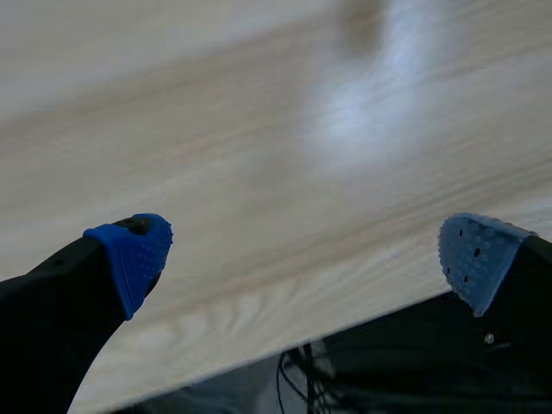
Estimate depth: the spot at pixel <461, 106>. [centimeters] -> 21.6 cm
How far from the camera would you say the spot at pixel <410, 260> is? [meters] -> 0.199 m
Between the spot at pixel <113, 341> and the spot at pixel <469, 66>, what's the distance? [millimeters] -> 283 mm
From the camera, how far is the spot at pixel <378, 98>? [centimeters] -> 22.0 cm
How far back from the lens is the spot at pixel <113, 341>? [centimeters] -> 19.8 cm
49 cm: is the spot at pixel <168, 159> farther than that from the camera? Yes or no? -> No
